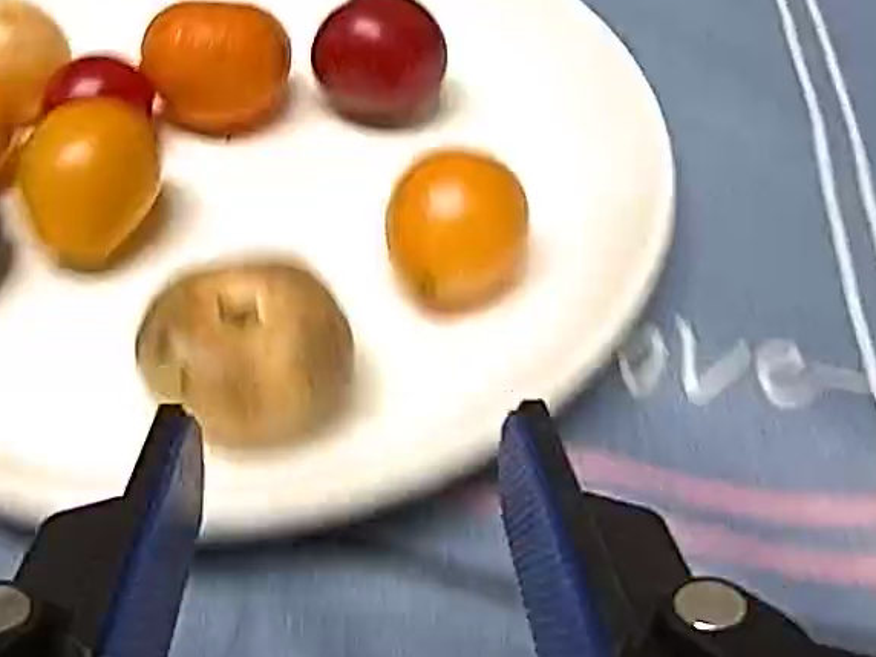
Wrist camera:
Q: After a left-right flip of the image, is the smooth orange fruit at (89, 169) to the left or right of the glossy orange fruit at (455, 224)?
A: right
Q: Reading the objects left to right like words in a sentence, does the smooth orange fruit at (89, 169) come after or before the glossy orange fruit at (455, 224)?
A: before
